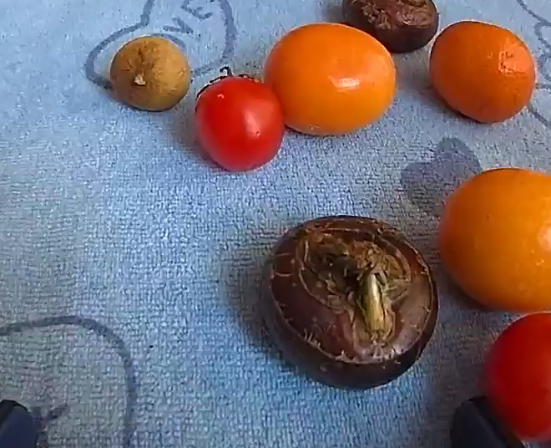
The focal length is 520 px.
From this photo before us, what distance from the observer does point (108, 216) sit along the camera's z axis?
5.60 inches

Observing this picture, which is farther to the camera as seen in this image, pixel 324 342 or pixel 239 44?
pixel 239 44

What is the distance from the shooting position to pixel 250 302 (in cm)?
12.8

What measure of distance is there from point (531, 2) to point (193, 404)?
0.257 meters

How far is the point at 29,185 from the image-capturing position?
14.8 cm

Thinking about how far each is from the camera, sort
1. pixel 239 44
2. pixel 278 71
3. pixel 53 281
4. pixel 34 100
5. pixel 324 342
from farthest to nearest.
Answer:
pixel 239 44
pixel 34 100
pixel 278 71
pixel 53 281
pixel 324 342

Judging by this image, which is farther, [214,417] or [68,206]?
[68,206]

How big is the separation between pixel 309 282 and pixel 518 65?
11.0cm

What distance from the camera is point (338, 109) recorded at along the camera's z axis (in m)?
0.150

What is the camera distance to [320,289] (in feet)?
0.356

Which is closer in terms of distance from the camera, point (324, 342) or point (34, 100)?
point (324, 342)

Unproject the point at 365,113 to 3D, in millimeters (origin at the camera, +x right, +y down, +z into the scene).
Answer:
(28, -34, 154)

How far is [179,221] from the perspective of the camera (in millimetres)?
143

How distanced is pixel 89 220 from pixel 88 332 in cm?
3.6

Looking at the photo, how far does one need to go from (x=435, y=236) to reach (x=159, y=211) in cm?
8.0

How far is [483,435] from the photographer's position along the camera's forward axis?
9.2cm

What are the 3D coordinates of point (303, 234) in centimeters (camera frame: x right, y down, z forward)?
(0.6, 0.2, 11.9)

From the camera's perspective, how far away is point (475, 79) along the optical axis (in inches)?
6.25

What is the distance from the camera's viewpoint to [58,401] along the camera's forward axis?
0.109m

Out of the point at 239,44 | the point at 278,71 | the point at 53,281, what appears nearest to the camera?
the point at 53,281

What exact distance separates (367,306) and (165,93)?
9.9 cm

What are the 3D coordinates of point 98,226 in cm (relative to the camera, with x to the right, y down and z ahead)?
(-5.0, 0.0, 14.0)

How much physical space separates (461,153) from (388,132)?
2.6 centimetres
